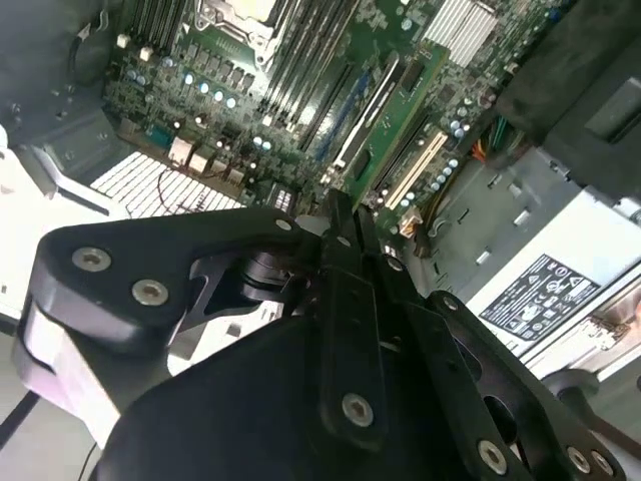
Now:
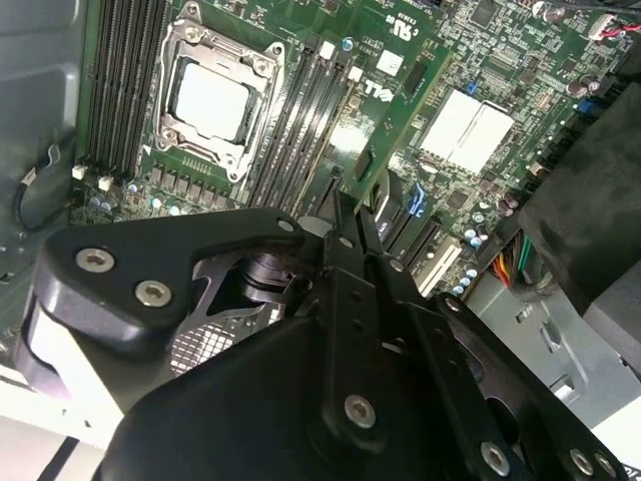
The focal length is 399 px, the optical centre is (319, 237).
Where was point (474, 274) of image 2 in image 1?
[455, 163]
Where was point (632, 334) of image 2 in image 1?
[574, 149]
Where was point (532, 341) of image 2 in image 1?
[500, 196]
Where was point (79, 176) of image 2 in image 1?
[123, 45]
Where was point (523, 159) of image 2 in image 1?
[502, 60]
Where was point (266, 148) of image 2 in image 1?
[292, 34]
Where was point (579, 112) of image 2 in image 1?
[549, 19]
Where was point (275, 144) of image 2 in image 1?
[301, 29]
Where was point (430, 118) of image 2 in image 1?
[431, 15]
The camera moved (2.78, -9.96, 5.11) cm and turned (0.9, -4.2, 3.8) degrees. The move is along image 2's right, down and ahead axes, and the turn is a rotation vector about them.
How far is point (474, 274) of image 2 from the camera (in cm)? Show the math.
Same point in image 1: (455, 163)
Lens distortion: small
Without the rotation = (455, 163) rotated by (-0.9, 4.2, -3.8) degrees = (483, 157)
Shift in y = 157 − 274 = -117 px
Pixels from centre = 157 − 237 = -80 px
Depth = (focal length × move down − pixels from centre × move ahead) / shift = (399 × (-9.96) − (-80) × 5.11) / (-117) = (-3974.04 − (-408.8)) / (-117) = -3565.24 / (-117) = 30.5 cm
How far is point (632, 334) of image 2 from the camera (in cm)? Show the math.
Same point in image 1: (574, 149)
Lens distortion: small
Without the rotation = (574, 149) rotated by (-0.9, 4.2, -3.8) degrees = (610, 133)
Shift in y = 133 − 334 = -201 px
Pixels from centre = 133 − 237 = -104 px
Depth = (focal length × move down − pixels from centre × move ahead) / shift = (399 × (-9.96) − (-104) × 5.11) / (-201) = (-3974.04 − (-531.44)) / (-201) = -3442.6 / (-201) = 17.1 cm
